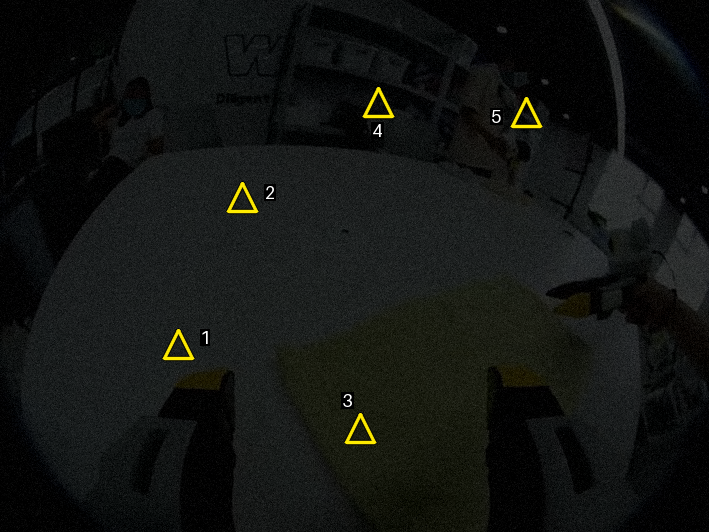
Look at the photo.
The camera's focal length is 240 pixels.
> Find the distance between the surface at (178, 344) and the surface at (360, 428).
15.6 cm
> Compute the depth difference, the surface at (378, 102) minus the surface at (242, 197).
194.6 cm
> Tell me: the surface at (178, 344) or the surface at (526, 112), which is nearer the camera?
the surface at (178, 344)
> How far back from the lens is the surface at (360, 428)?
13.2 cm
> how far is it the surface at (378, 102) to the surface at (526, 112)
326.3 cm
